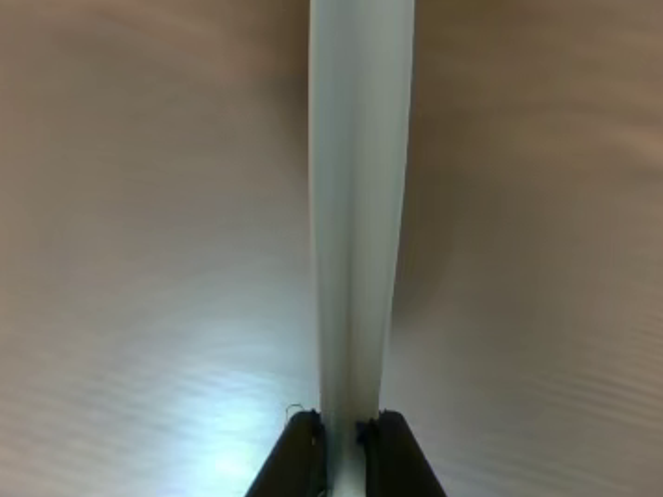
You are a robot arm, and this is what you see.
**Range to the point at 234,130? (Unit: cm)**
23.2 centimetres

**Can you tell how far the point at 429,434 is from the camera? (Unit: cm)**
24.7 centimetres

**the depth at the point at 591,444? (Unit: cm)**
24.9 centimetres

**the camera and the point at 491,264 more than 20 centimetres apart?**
Yes

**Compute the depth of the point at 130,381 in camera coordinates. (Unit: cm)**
24.2 centimetres

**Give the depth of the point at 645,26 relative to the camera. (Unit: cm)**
23.1 centimetres

